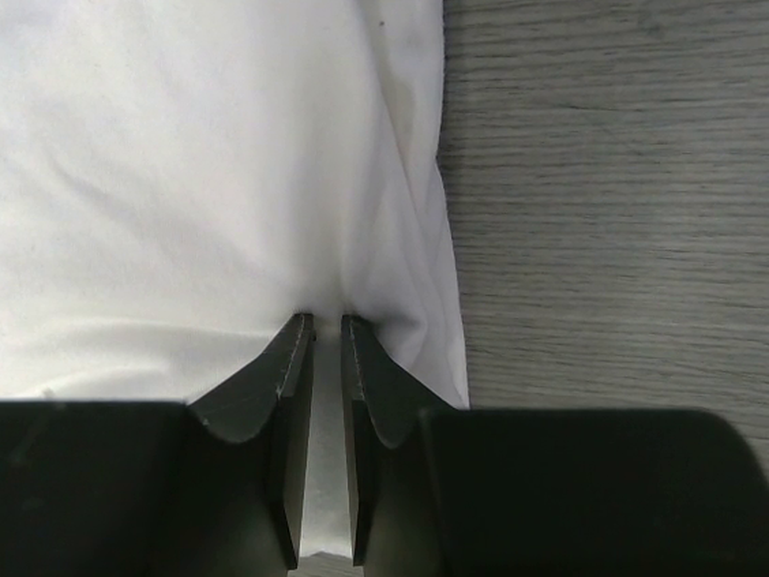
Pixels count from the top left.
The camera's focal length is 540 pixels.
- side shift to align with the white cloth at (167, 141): Left: 4.0 centimeters.
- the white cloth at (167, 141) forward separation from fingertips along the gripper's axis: 2.9 centimeters.
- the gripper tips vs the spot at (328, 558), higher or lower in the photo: Higher.
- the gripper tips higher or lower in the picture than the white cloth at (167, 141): Lower.
